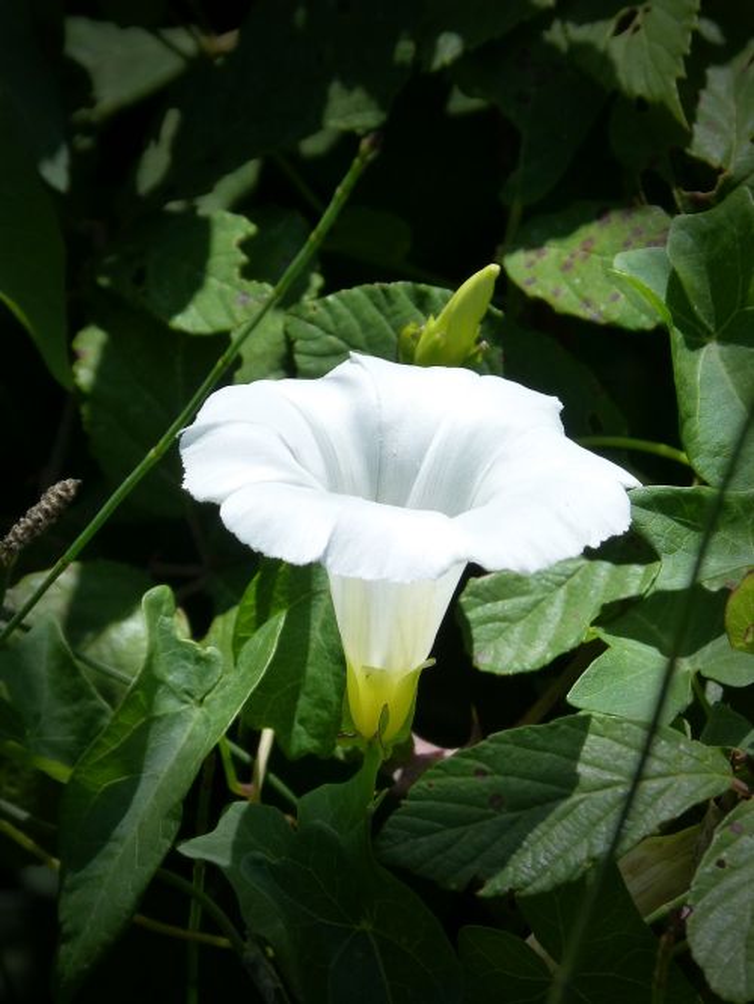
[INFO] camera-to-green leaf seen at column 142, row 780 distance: 0.289 meters
